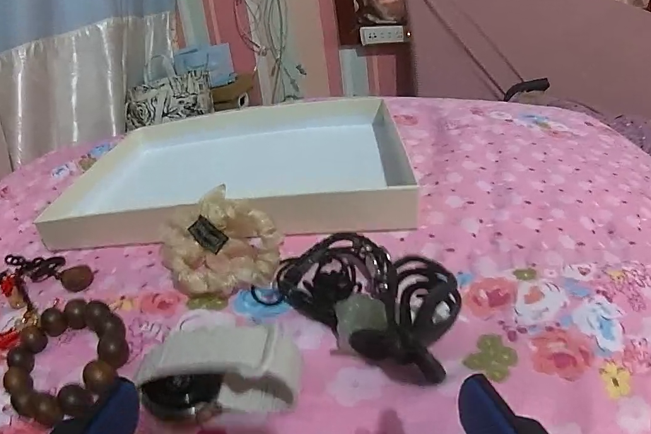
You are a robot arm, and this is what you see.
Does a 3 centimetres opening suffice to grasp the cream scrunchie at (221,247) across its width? No.
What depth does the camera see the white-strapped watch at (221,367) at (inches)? 5.8 inches from the camera.
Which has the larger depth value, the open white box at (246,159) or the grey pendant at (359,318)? The open white box lies farther out.
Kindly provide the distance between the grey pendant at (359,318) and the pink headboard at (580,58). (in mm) 1400 millimetres or so.
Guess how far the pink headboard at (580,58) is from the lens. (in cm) About 91.7 centimetres.
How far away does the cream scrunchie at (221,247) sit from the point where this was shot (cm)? Around 24.8 centimetres.
